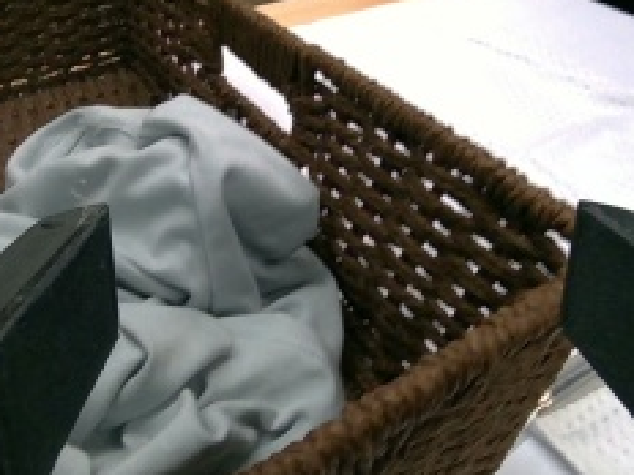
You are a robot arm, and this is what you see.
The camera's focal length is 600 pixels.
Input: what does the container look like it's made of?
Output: Brown woven cord or wicker
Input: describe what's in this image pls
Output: A crumpled pale fabric item sits in a brown woven basket on a white surface, with dark gripper fingers at both sides of the frame.
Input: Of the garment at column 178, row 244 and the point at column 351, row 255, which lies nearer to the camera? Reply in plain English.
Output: Pretty sure it's the garment at column 178, row 244.
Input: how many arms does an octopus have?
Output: An octopus has eight arms.
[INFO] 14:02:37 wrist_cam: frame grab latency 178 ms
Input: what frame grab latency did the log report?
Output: The log reported a frame grab latency of 178 ms.
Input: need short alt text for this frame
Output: Rumpled pale cloth in a brown woven basket, seen between two gripper fingers.
